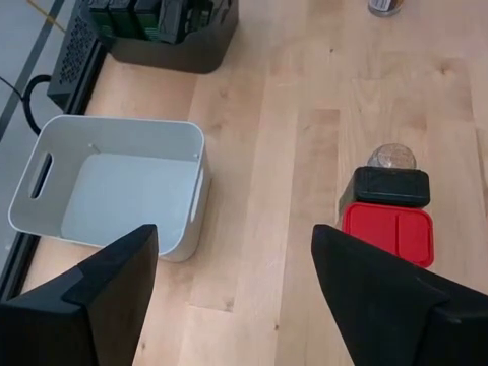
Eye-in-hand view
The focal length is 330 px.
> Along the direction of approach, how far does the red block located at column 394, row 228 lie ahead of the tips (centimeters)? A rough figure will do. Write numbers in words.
thirteen centimetres
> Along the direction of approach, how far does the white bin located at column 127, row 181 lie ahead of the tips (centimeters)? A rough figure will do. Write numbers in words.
twenty-nine centimetres
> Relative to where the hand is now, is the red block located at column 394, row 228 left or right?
right
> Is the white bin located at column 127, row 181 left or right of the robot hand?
left
